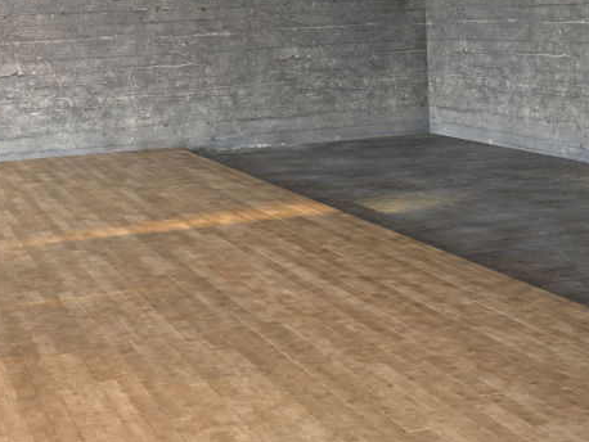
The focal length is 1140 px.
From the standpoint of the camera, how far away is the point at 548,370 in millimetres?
4467

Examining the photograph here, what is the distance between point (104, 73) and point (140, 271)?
18.6 feet

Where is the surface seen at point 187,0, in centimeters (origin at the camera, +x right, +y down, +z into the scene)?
(-113, -232, 1174)

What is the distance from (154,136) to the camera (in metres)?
11.9

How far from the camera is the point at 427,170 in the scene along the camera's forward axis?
1016 centimetres

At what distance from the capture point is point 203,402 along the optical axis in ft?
13.9

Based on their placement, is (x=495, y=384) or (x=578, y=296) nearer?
(x=495, y=384)

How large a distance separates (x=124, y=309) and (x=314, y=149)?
6.55 m

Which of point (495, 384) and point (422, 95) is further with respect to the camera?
point (422, 95)

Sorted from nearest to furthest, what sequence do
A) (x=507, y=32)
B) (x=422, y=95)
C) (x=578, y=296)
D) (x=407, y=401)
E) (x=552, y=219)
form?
1. (x=407, y=401)
2. (x=578, y=296)
3. (x=552, y=219)
4. (x=507, y=32)
5. (x=422, y=95)

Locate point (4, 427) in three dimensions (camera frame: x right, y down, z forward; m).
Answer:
(-1.02, 0.72, 4.04)

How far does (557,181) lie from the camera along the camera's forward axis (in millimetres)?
9281

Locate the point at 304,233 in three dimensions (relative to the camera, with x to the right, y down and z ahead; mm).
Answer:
(57, 70, 7202)

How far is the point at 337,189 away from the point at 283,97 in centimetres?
322

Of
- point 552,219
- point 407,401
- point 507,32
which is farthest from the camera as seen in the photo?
point 507,32

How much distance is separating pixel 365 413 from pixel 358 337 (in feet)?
2.98

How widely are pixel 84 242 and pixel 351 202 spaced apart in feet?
7.69

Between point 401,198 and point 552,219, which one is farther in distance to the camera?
point 401,198

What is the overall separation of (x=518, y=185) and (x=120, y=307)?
4507 mm

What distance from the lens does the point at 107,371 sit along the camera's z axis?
4608 millimetres

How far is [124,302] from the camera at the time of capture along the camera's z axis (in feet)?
18.6

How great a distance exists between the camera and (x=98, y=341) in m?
5.03

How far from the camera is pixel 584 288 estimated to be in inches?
235
